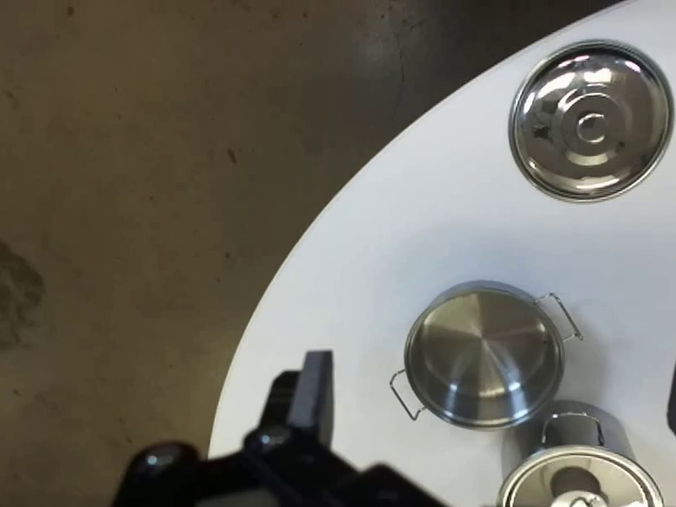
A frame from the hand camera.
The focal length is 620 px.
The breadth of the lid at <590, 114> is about 9 centimetres.
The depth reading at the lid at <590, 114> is 36 centimetres.
